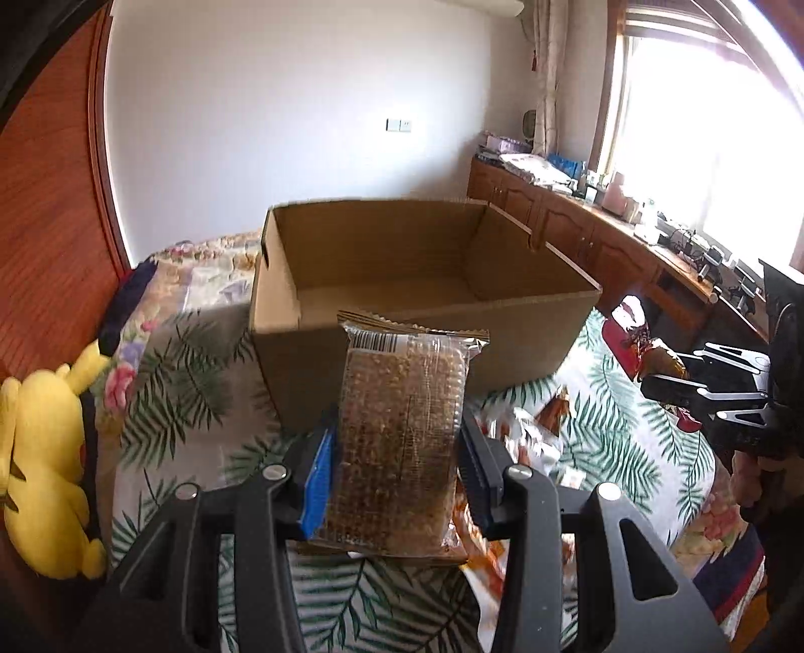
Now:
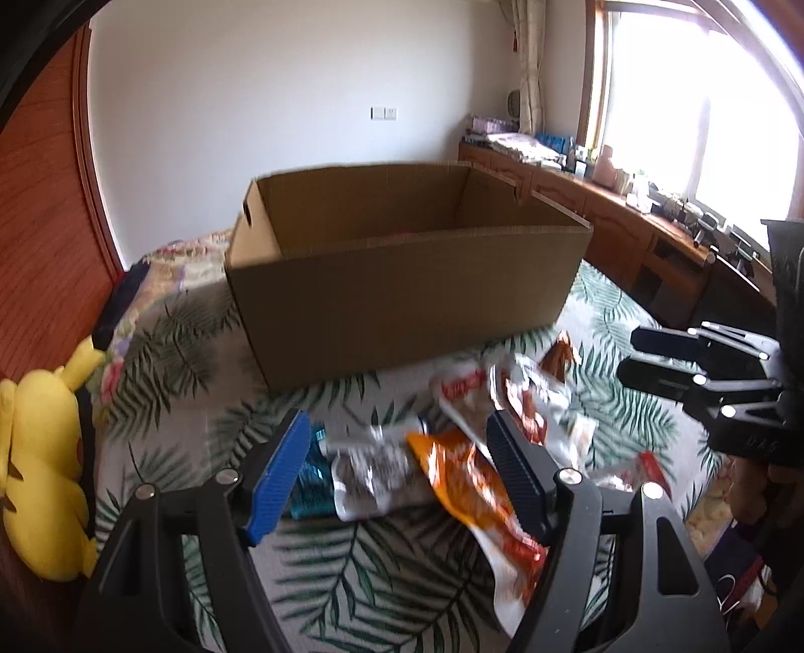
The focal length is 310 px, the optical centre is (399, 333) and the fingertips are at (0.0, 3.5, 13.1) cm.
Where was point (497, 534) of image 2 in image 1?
[485, 575]
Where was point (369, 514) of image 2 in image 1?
[374, 553]
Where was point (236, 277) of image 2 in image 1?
[260, 339]
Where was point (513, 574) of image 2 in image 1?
[496, 609]
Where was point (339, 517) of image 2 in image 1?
[348, 553]
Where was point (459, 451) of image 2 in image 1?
[457, 501]
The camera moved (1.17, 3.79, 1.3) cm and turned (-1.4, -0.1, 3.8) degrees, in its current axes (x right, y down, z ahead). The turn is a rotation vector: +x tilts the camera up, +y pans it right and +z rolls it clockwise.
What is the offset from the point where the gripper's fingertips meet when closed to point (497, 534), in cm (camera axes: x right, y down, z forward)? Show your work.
Same point in image 1: (485, 575)
Lens distortion: too large to triangulate
Estimated depth ≈ 14.8 cm
Right of the camera ≈ 5.8 cm
Down from the camera ≈ 11.9 cm
Offset = (right, down, depth) − fingertips = (5.8, 11.9, 14.8) − (0.0, 3.5, 13.1) = (5.8, 8.4, 1.7) cm
If I closed now, would that point be between the fingertips? no
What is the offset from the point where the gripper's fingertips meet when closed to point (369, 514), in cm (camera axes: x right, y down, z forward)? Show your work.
Same point in image 1: (374, 553)
Lens distortion: too large to triangulate
Estimated depth ≈ 16.3 cm
Right of the camera ≈ -1.8 cm
Down from the camera ≈ 10.9 cm
Offset = (right, down, depth) − fingertips = (-1.8, 10.9, 16.3) − (0.0, 3.5, 13.1) = (-1.8, 7.4, 3.2) cm
If I closed now, would that point be between the fingertips? no
